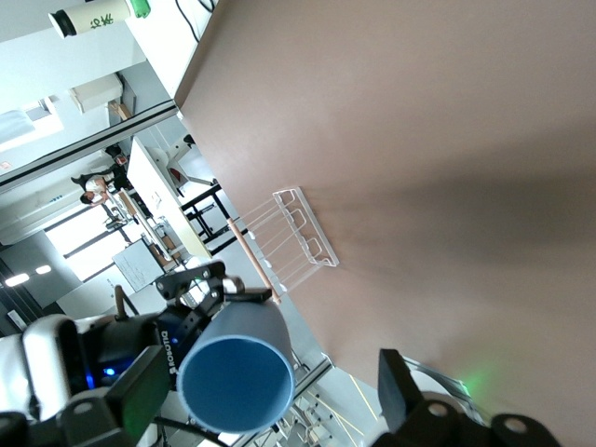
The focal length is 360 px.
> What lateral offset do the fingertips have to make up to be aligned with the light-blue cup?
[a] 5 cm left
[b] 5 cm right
[a]
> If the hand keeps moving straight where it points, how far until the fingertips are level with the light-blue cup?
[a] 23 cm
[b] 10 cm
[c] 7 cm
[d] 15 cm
[d]
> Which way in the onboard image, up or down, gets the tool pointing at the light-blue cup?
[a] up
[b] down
[b]
